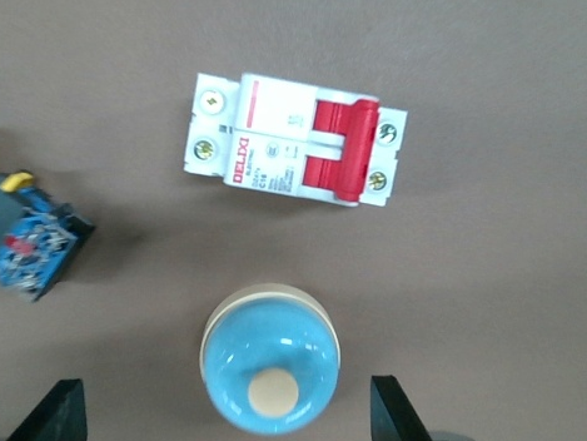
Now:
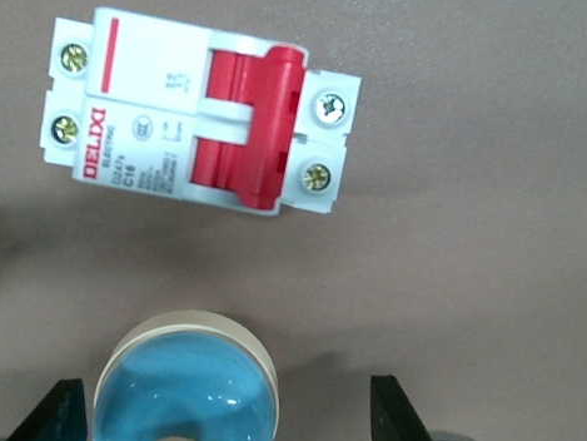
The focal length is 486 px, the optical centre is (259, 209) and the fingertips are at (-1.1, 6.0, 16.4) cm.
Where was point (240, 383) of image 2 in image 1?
[315, 333]
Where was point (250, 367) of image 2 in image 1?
[320, 323]
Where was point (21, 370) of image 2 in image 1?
[140, 329]
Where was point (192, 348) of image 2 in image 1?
[279, 309]
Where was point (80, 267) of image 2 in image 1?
[188, 250]
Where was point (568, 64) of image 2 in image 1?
[557, 93]
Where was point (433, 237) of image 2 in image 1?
[455, 225]
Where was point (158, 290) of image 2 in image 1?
[247, 266]
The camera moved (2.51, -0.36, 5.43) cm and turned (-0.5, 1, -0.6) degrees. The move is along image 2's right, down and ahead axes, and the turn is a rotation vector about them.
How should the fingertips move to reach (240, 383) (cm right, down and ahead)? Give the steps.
Same point in image 1: (315, 333)
Lens distortion: small
Corrected for the turn = (315, 333) rotated by (0.5, -1, 0.6) degrees = (305, 329)
Parallax in x = 305 - 240 = 65 px
Pixels from centre = 305 - 259 = 46 px
Depth = (focal length * move right - pixels from centre * move ahead) / parallax = (486 * 2.51 - 46 * 5.43) / 65 = (1219.86 - 249.78) / 65 = 970.08 / 65 = 14.9 cm
Right of the camera = (x - centre x) * depth / focal length = (240 - 259) * 14.9 / 486 = -0.6 cm
Down from the camera = (y - centre y) * depth / focal length = (383 - 209) * 14.9 / 486 = 5.3 cm
Offset = (right, down, depth) - fingertips = (-0.6, 5.3, 14.9) - (-1.1, 6.0, 16.4) = (0.5, -0.7, -1.5) cm
Between the fingers? yes
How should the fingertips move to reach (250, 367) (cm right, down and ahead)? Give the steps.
Same point in image 1: (320, 323)
Lens distortion: small
Corrected for the turn = (320, 323) rotated by (0.5, -1, 0.6) degrees = (310, 319)
Parallax in x = 310 - 250 = 60 px
Pixels from centre = 310 - 259 = 51 px
Depth = (focal length * move right - pixels from centre * move ahead) / parallax = (486 * 2.51 - 51 * 5.43) / 60 = (1219.86 - 276.93) / 60 = 942.93 / 60 = 15.7 cm
Right of the camera = (x - centre x) * depth / focal length = (250 - 259) * 15.7 / 486 = -0.3 cm
Down from the camera = (y - centre y) * depth / focal length = (367 - 209) * 15.7 / 486 = 5.1 cm
Offset = (right, down, depth) - fingertips = (-0.3, 5.1, 15.7) - (-1.1, 6.0, 16.4) = (0.8, -0.9, -0.7) cm
Between the fingers? yes
